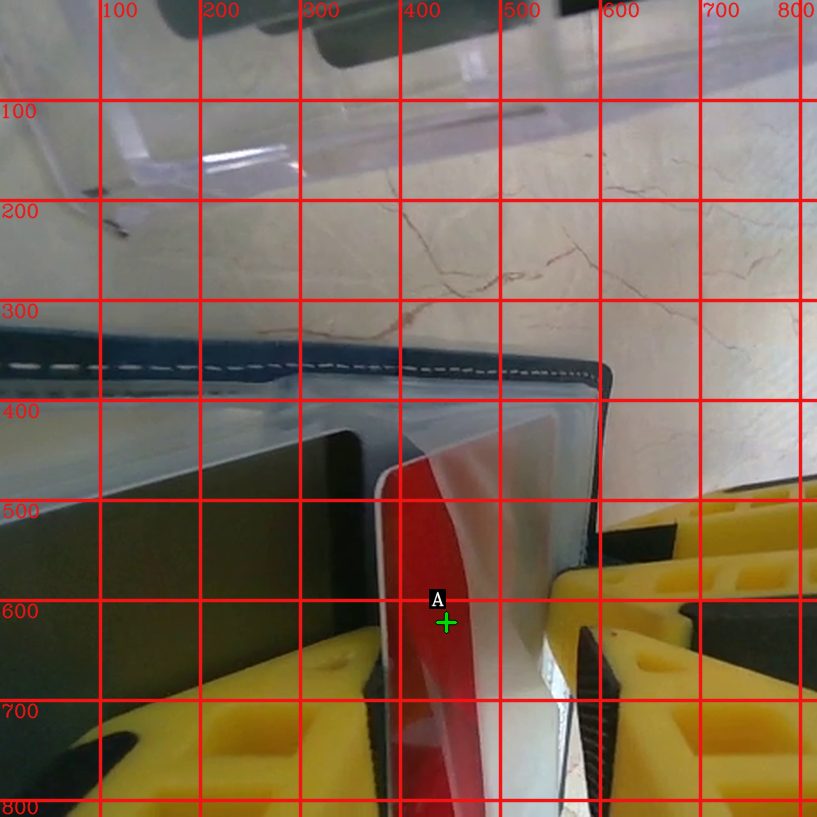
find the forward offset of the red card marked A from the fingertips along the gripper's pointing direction 8 mm
